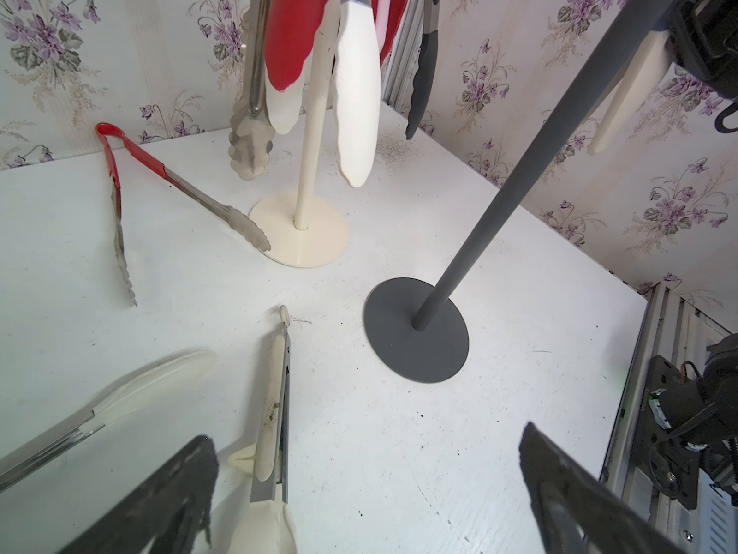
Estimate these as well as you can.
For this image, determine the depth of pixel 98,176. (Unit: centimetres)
39.9 centimetres

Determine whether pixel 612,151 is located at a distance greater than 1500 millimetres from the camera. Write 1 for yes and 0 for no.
0

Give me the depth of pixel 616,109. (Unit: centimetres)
26.1 centimetres

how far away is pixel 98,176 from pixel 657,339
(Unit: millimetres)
864 millimetres

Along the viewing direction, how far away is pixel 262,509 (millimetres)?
223 millimetres

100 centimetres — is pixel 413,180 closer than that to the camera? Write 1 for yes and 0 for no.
1

